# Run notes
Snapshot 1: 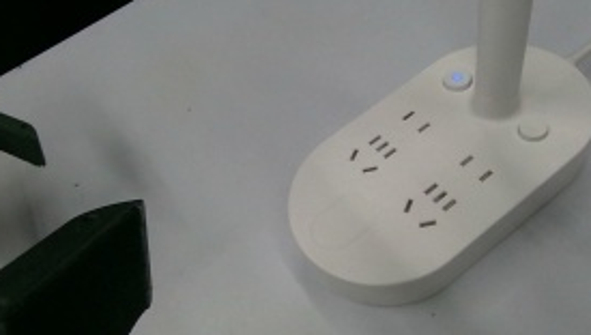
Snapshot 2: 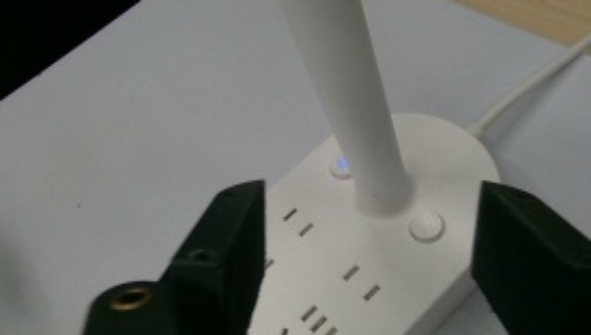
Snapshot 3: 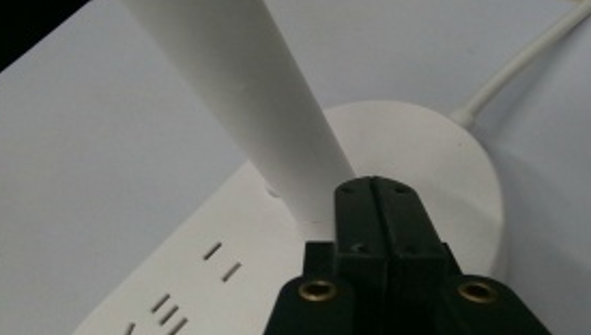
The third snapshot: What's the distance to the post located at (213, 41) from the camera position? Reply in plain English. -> Somewhere near 8.8 cm.
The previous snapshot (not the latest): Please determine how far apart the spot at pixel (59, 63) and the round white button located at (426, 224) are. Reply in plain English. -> approx 38.5 cm
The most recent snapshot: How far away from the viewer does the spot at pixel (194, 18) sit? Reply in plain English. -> Its depth is about 8.4 cm.
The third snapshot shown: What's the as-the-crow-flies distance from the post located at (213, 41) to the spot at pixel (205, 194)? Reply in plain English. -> About 14.4 cm apart.
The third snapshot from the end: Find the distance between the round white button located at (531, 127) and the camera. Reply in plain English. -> Maybe 23.0 cm.
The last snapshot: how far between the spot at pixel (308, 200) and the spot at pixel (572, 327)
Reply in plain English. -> approx 9.1 cm
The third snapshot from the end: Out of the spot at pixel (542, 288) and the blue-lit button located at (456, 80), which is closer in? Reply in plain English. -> The spot at pixel (542, 288), by the look of it.
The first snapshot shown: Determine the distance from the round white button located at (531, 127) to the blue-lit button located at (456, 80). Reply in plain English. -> Roughly 5.1 cm in a straight line.
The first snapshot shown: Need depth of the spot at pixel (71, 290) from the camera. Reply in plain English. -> Maybe 7.0 cm.
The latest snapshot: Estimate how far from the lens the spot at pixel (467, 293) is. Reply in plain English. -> The camera is 6.9 cm from the spot at pixel (467, 293).
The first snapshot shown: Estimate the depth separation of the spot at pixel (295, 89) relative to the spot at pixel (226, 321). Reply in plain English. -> Roughly 8.8 cm farther from the camera.
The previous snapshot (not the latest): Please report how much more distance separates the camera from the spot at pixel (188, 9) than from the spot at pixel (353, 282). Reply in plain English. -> My estimate is 22.9 cm.
